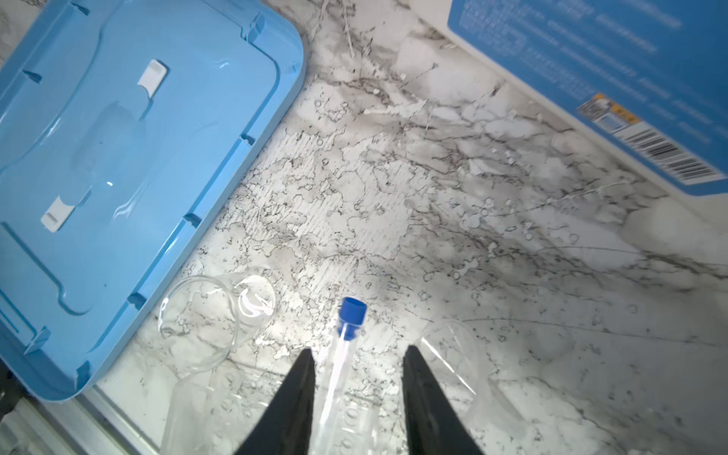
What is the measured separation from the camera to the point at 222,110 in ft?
0.693

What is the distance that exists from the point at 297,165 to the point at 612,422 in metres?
0.269

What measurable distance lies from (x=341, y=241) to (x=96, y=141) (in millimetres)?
234

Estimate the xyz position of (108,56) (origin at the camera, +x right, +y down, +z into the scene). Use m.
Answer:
(-0.224, -0.139, 0.232)

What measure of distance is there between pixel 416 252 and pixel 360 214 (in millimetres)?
50

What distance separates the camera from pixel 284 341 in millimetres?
192

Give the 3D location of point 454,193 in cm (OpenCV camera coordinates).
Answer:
(7.5, -1.7, 18.7)

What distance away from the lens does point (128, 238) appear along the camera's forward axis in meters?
0.211

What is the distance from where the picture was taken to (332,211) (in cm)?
19.8

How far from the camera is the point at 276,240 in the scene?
0.659 feet

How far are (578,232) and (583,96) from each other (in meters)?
0.082

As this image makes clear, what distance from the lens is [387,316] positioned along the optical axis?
18.5 cm

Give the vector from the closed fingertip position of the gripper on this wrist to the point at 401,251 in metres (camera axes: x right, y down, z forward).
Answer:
(0.036, -0.028, 0.094)

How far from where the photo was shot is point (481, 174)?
0.186 meters

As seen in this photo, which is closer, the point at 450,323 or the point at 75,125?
the point at 450,323

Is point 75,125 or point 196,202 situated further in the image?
point 75,125

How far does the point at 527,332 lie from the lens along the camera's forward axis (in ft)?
0.566

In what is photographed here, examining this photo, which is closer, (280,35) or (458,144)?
(458,144)

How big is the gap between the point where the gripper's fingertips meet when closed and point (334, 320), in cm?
9.8

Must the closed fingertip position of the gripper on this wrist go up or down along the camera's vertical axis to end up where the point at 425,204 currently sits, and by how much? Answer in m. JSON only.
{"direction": "up", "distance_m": 0.060}

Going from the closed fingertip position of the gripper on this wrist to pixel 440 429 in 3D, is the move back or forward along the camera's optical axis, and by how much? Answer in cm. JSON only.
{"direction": "back", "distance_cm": 3.5}

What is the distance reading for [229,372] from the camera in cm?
19.5

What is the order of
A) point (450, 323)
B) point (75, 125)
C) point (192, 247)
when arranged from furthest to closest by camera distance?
1. point (75, 125)
2. point (192, 247)
3. point (450, 323)

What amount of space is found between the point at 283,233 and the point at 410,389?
0.147m

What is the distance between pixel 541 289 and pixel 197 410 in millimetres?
266

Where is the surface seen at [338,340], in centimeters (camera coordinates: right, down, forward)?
(-1.1, 8.4, 18.8)

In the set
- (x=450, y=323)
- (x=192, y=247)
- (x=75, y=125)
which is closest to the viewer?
(x=450, y=323)
